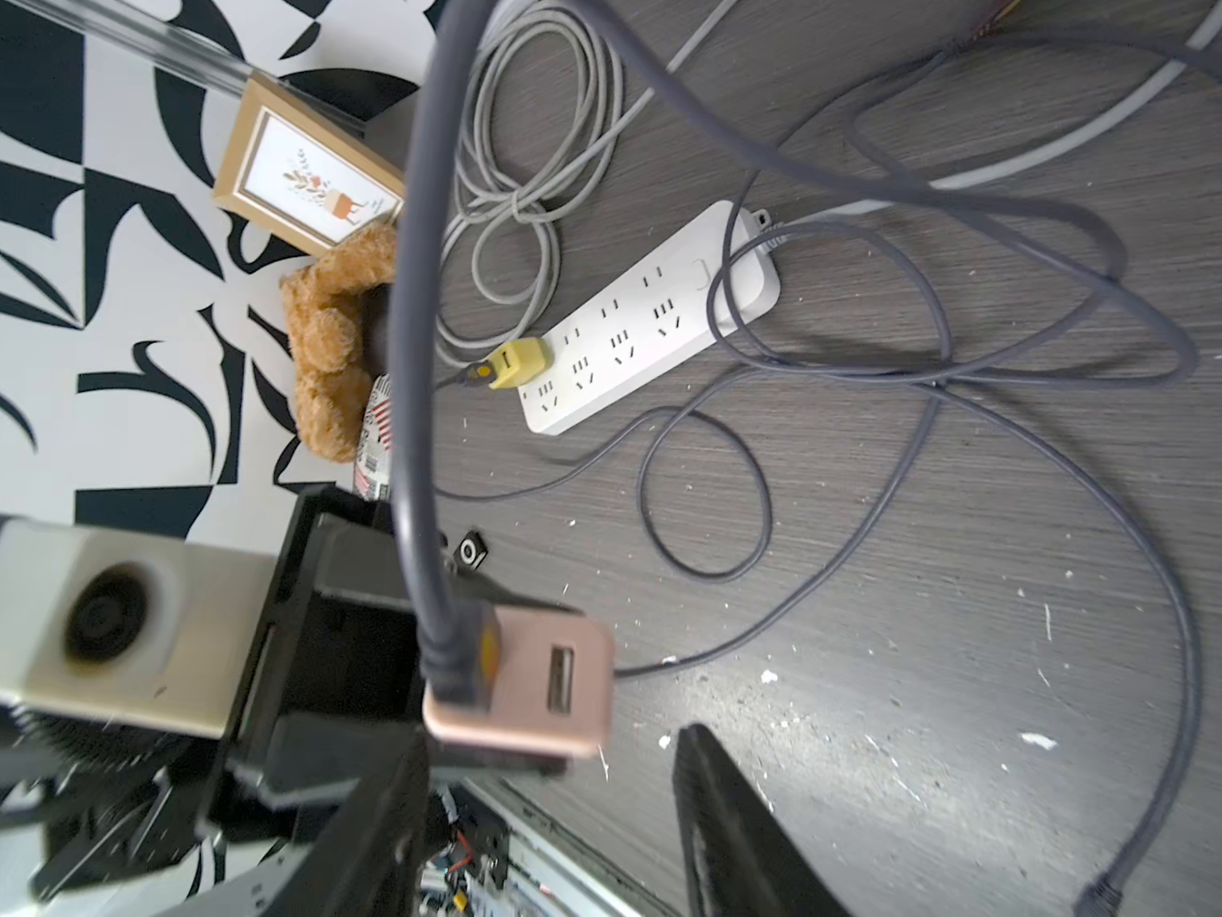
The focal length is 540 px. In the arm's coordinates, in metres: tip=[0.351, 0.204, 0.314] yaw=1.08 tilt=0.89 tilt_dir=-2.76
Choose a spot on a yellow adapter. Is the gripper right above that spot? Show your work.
Yellow adapter: at (518, 360)
Going straight down, the gripper lands at: (607, 726)
Offset right in the image ≈ -0.245 m
Offset up in the image ≈ 0.130 m
Image right, in the arm's axes = (cos(yaw), sin(yaw)) = (cos(1.08), sin(1.08)) = (0.471, 0.882)
Image up, in the arm's axes = (-sin(yaw), cos(yaw)) = (-0.882, 0.471)
Move = offset right * image right + offset up * image up = -0.245 * (0.471, 0.882) + 0.130 * (-0.882, 0.471) = (-0.230, -0.155) m
New position = tip + move = (0.351, 0.204) + (-0.230, -0.155) = (0.121, 0.049) m
Distance to move = sqrt((-0.230)^2 + (-0.155)^2) = 0.277 m
Lined up (within 0.02 m)? 0.277 >= 0.02, so no
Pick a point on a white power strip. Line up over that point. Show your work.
White power strip: at (649, 324)
Going straight down, the gripper lands at: (607, 726)
Offset right in the image ≈ -0.157 m (measured parallel to the ground, though from here the point appears right of the landing spot)
Offset up in the image ≈ 0.151 m
Image right, in the arm's axes = (cos(yaw), sin(yaw)) = (cos(1.08), sin(1.08)) = (0.471, 0.882)
Image up, in the arm's axes = (-sin(yaw), cos(yaw)) = (-0.882, 0.471)
Move = offset right * image right + offset up * image up = -0.157 * (0.471, 0.882) + 0.151 * (-0.882, 0.471) = (-0.207, -0.067) m
New position = tip + move = (0.351, 0.204) + (-0.207, -0.067) = (0.144, 0.137) m
Distance to move = sqrt((-0.207)^2 + (-0.067)^2) = 0.218 m
Already lined up (within 0.02 m)? 0.218 >= 0.02, so no
